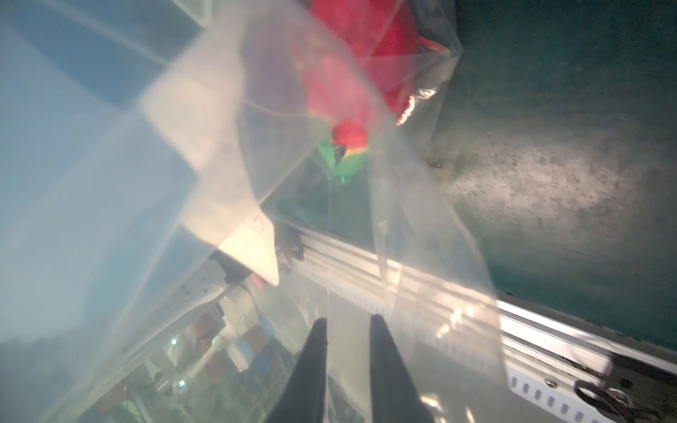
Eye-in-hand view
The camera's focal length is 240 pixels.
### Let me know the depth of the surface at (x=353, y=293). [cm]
Around 38.6 cm.

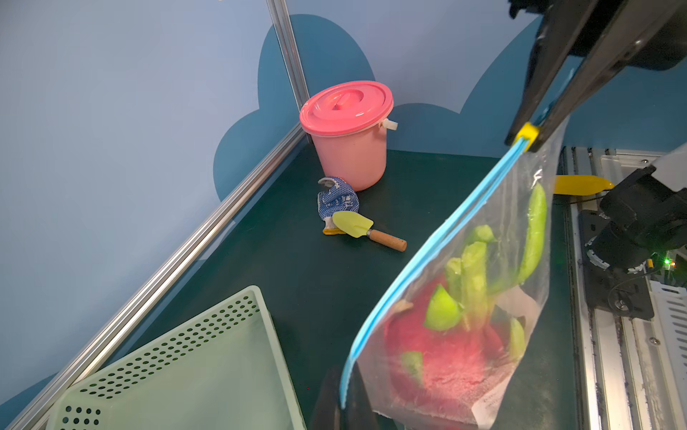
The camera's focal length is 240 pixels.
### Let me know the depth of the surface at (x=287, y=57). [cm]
Around 68.2 cm.

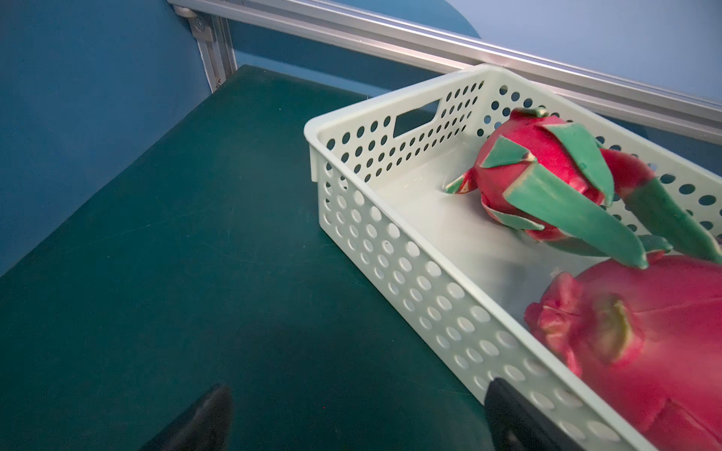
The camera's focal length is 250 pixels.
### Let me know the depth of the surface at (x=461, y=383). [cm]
Around 16.0 cm.

